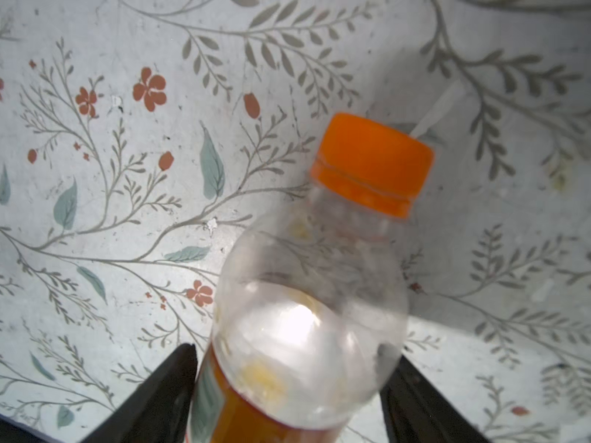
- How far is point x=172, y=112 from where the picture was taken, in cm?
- 11 cm, roughly.
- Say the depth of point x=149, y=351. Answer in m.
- Somewhere near 0.15 m.
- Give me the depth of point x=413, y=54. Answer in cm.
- Depth: 9 cm.
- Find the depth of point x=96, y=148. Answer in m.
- Close to 0.12 m.
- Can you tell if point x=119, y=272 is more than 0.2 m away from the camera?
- no
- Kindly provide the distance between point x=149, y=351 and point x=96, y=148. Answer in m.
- About 0.11 m.
